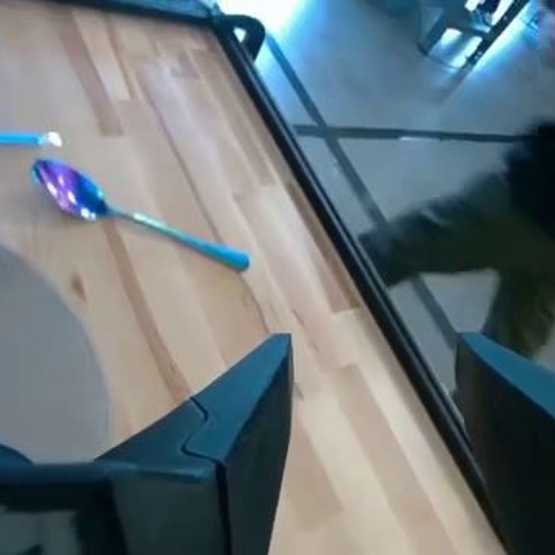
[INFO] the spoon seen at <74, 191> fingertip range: 40.4 cm.
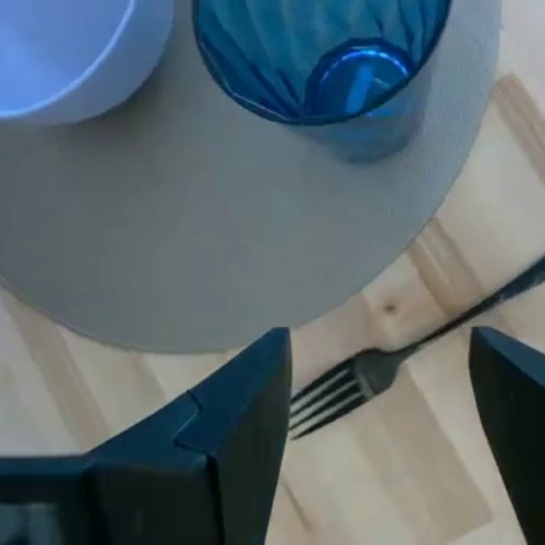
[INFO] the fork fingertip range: 16.9 cm.
